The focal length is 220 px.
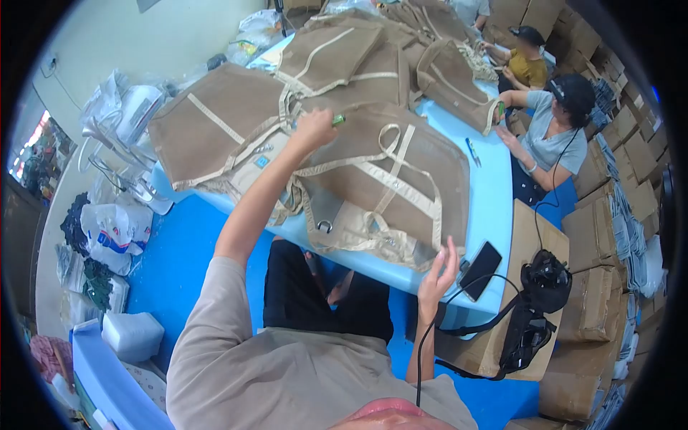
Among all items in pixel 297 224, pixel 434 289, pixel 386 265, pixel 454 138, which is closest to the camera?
pixel 434 289

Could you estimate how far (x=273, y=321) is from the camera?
584 mm

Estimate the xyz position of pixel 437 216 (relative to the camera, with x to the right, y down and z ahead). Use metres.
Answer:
(0.219, -0.004, 0.465)

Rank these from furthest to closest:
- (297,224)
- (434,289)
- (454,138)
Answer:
(454,138), (297,224), (434,289)

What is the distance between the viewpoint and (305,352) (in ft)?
1.326

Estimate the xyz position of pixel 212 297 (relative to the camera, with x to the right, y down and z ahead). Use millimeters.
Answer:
(-177, 109, 252)

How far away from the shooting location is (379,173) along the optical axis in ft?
1.671

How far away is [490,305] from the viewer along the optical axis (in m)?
0.452

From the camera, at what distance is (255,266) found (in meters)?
1.194

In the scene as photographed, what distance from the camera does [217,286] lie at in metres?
0.268

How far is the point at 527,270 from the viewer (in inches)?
20.26

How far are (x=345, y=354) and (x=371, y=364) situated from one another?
0.263 ft

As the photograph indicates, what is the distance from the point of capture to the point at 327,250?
460mm

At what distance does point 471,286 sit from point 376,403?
1.616 feet

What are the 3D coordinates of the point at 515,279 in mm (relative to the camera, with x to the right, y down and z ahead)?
(557, 194, 515)

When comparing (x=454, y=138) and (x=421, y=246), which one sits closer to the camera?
(x=421, y=246)

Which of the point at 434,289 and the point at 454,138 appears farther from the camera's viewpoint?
the point at 454,138

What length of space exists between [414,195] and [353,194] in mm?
152

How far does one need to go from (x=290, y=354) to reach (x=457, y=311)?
0.601m

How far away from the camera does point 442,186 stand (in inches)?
22.23

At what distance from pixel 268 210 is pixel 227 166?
249 mm

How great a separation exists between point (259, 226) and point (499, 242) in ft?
2.039
